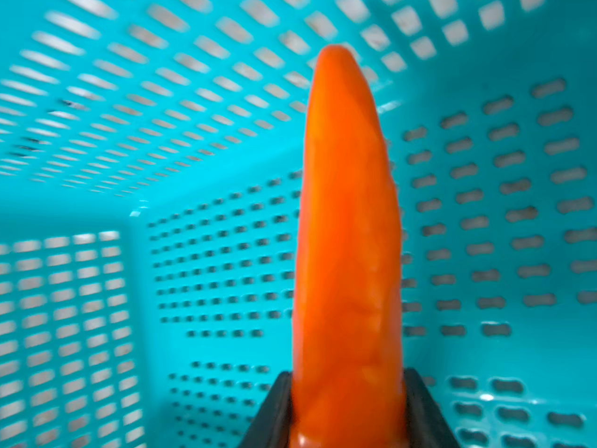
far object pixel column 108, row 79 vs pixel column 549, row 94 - pixel column 108, row 79
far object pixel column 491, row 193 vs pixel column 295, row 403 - pixel column 491, row 193
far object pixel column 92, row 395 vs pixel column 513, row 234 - pixel column 92, row 395
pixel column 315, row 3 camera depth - 9 centimeters
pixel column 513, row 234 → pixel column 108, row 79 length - 15 centimeters
